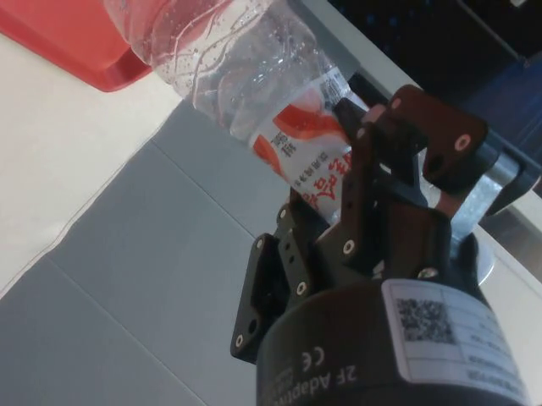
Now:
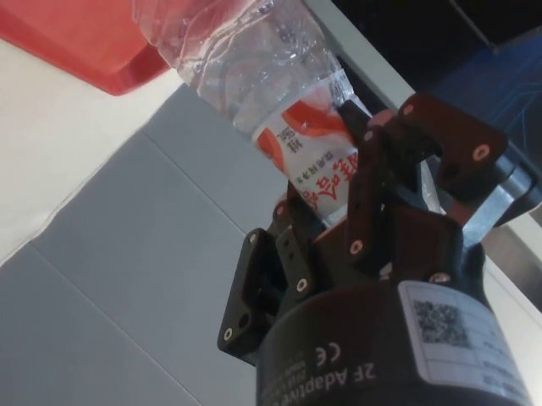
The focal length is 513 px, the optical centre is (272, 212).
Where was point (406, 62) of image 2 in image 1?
[433, 81]
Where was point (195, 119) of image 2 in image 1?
[217, 142]
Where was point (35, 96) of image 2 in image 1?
[20, 87]
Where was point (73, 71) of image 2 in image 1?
[49, 57]
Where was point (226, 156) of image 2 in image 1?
[249, 176]
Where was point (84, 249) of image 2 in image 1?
[114, 273]
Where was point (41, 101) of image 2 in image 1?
[27, 93]
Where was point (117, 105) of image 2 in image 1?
[116, 109]
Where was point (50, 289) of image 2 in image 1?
[82, 314]
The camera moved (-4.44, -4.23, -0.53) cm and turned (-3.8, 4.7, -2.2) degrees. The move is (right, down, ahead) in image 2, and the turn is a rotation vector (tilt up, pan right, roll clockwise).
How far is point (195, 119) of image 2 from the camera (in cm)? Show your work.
In image 1: (217, 142)
Lens distortion: small
Corrected for the turn = (217, 142) rotated by (3.8, -4.7, 2.2) degrees = (177, 103)
Parallax in x = 177 - 195 = -18 px
Pixels from centre = 177 - 272 = -95 px
Depth = (focal length * move right - pixels from centre * move ahead) / parallax = (513 * (-4.44) - (-95) * (-0.53)) / (-18) = (-2277.72 - 50.35) / (-18) = -2328.07 / (-18) = 129.3 cm
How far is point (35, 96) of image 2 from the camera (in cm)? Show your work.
In image 1: (20, 87)
Lens distortion: small
Corrected for the turn = (20, 87) rotated by (3.8, -4.7, 2.2) degrees = (-34, 32)
Parallax in x = -34 - 35 = -69 px
Pixels from centre = -34 - 272 = -306 px
Depth = (focal length * move right - pixels from centre * move ahead) / parallax = (513 * (-4.44) - (-306) * (-0.53)) / (-69) = (-2277.72 - 162.18) / (-69) = -2439.9 / (-69) = 35.4 cm
